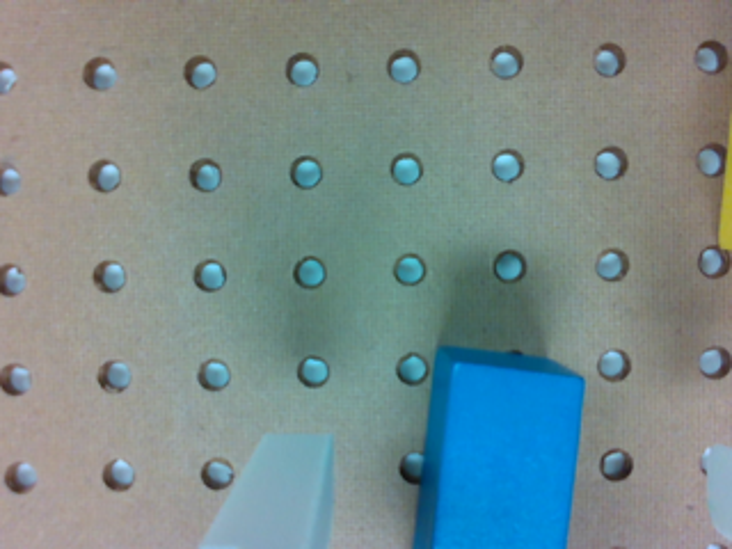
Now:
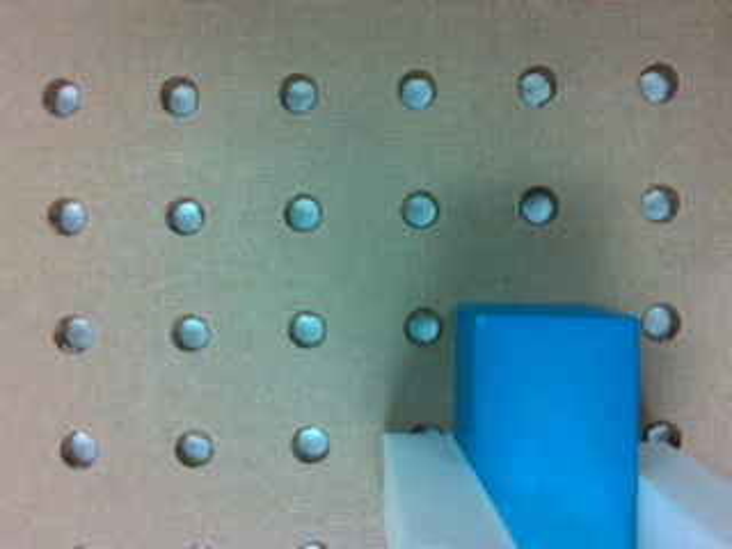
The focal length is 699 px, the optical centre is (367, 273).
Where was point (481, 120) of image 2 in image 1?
[461, 194]
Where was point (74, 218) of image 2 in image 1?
[115, 277]
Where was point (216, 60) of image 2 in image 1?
[236, 144]
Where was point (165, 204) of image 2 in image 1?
[193, 266]
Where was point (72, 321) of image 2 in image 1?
[113, 365]
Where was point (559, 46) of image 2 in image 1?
[526, 133]
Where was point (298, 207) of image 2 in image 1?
[306, 265]
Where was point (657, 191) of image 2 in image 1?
[611, 253]
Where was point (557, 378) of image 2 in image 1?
[519, 420]
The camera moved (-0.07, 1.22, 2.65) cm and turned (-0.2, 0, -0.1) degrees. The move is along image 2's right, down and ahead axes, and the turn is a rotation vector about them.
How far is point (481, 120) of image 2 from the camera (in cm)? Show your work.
Same point in image 1: (461, 194)
Lens distortion: small
With the camera's turn undone = (461, 194) rotated by (0.2, 0, 0.1) degrees = (461, 192)
Shift in y = 192 - 120 = 72 px
Pixels from centre = 192 - 273 = -81 px
Depth = (focal length × move down - pixels from centre × move ahead) / shift = (699 × 1.22 - (-81) × 2.65) / 72 = (852.78 - (-214.65)) / 72 = 1067.43 / 72 = 14.8 cm
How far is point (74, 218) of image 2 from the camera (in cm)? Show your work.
Same point in image 1: (115, 277)
Lens distortion: small
With the camera's turn undone = (115, 277) rotated by (0.2, 0, 0.1) degrees = (115, 274)
Shift in y = 274 - 218 = 56 px
Pixels from centre = 274 - 273 = 1 px
Depth = (focal length × move down - pixels from centre × move ahead) / shift = (699 × 1.22 - 1 × 2.65) / 56 = (852.78 - 2.65) / 56 = 850.13 / 56 = 15.2 cm
